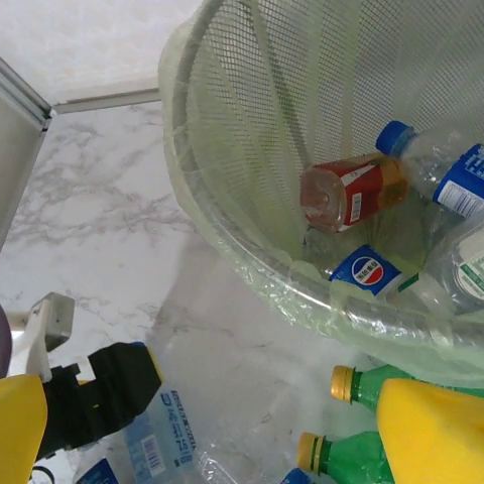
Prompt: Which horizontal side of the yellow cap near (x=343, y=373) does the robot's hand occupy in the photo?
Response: left

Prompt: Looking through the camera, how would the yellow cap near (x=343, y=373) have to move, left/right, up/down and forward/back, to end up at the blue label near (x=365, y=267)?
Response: 2.3 cm to the right, 9.2 cm up, 1.1 cm forward

